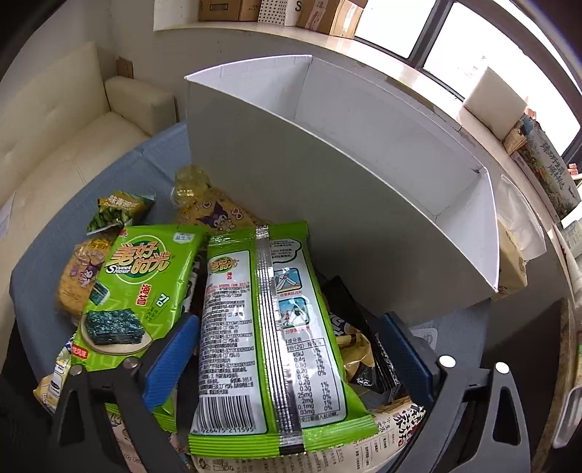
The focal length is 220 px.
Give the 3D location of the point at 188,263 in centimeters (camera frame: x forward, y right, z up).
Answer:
(13.8, -6.4, -0.8)

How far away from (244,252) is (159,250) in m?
0.063

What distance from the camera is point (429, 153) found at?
22.8cm

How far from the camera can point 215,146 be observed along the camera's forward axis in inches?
6.82

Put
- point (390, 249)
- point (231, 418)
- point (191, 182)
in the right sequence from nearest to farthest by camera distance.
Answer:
point (231, 418) → point (390, 249) → point (191, 182)

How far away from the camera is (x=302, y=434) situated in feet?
0.222

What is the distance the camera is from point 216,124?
0.152 metres

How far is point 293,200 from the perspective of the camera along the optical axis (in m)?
0.161

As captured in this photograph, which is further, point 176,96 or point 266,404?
point 176,96

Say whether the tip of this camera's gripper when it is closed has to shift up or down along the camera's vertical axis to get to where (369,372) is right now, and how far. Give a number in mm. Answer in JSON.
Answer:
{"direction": "down", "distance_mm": 39}

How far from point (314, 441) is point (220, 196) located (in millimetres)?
208

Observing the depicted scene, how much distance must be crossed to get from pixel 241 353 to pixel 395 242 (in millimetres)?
107

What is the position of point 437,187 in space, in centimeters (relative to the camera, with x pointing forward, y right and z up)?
(25.0, 20.8, 8.9)

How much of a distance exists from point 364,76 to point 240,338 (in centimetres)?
39.6

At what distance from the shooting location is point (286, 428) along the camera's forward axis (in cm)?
6.9

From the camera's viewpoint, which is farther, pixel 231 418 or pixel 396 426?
pixel 396 426

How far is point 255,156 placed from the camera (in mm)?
152

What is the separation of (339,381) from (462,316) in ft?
0.818

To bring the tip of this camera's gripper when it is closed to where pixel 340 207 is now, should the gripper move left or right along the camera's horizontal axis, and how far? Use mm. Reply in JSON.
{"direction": "right", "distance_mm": 33}

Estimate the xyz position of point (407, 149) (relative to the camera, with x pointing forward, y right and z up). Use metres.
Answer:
(0.246, 0.162, 0.138)

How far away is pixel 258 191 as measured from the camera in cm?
18.1

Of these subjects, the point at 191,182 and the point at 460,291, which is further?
the point at 191,182

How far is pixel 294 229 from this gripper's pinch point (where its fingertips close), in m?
0.066

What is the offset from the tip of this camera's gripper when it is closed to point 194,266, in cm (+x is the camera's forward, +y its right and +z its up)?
(1.3, -6.4, 2.7)

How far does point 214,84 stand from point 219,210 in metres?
0.130

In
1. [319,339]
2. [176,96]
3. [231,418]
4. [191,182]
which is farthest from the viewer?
[176,96]

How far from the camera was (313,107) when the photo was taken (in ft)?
0.950
